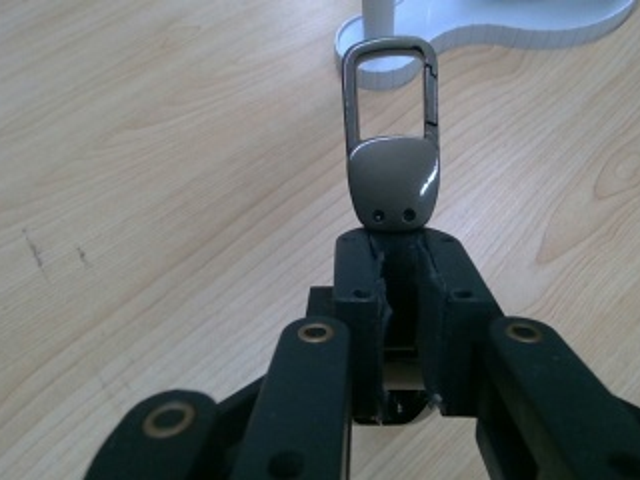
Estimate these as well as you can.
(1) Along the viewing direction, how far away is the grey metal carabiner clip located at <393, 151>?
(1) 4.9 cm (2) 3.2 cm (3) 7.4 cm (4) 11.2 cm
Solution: (4) 11.2 cm
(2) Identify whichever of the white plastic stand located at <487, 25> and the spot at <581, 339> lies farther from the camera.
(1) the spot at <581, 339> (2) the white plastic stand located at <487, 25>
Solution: (2) the white plastic stand located at <487, 25>
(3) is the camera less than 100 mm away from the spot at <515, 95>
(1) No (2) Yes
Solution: (1) No
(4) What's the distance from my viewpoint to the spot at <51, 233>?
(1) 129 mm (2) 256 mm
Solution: (2) 256 mm
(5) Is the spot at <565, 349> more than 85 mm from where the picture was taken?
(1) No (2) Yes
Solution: (1) No
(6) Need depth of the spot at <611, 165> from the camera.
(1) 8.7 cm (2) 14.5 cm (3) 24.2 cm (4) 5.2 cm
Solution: (3) 24.2 cm
